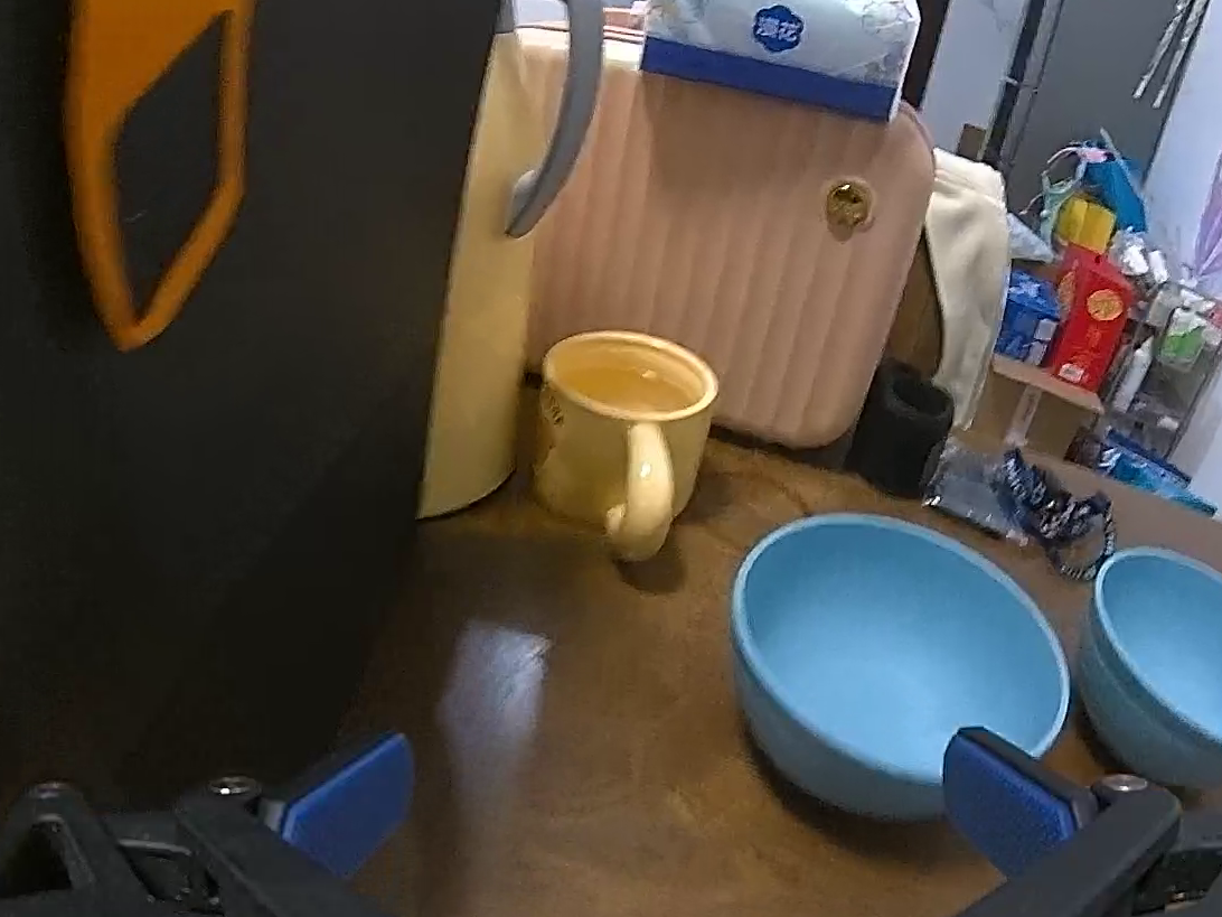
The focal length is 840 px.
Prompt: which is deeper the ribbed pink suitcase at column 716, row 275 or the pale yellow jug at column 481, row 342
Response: ribbed pink suitcase

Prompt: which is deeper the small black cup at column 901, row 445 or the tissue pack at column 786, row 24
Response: small black cup

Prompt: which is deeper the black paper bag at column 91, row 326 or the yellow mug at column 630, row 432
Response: yellow mug

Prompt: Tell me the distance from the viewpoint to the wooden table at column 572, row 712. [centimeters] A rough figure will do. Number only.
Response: 37

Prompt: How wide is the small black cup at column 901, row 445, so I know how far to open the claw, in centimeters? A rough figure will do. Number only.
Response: 6

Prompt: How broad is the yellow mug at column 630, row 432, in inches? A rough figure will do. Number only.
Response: 4

